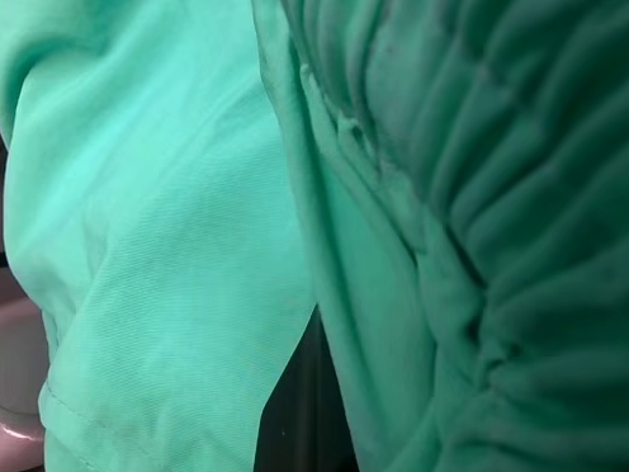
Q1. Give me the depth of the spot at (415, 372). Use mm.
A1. Roughly 68 millimetres.

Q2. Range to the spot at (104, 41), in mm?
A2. Around 134 millimetres.

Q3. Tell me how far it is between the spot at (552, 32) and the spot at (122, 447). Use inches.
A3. 4.1 inches

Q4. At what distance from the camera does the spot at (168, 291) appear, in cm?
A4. Its depth is about 10.4 centimetres.

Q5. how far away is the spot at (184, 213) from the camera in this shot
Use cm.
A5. I'd say 10.6 centimetres.

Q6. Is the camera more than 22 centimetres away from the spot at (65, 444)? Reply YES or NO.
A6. NO

